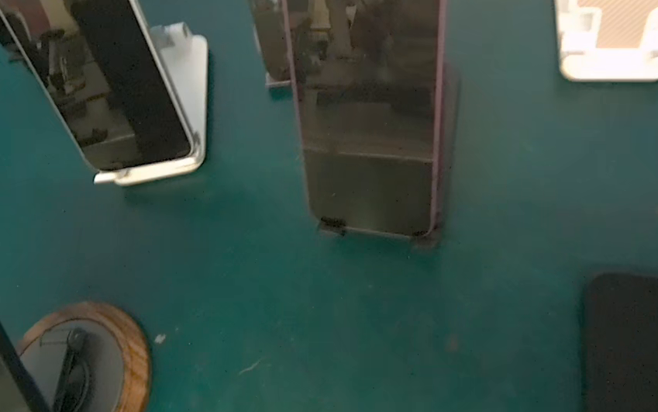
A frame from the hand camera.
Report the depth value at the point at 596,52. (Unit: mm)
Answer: 315mm
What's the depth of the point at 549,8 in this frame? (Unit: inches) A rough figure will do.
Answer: 14in
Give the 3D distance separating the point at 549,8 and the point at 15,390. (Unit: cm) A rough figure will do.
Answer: 37cm
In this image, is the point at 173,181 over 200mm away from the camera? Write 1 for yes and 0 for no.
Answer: 1
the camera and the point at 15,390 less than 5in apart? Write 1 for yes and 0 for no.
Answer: 0
